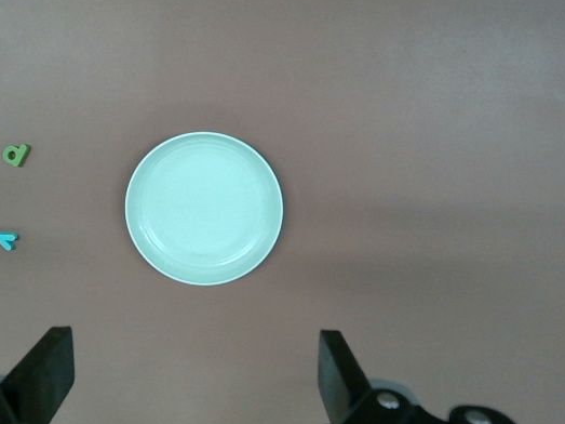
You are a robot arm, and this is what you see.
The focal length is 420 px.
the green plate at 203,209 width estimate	19.9 centimetres
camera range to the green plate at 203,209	54.6 centimetres
